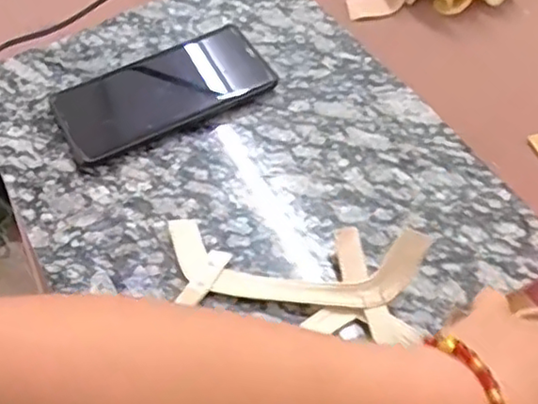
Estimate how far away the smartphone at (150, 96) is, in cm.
49.5
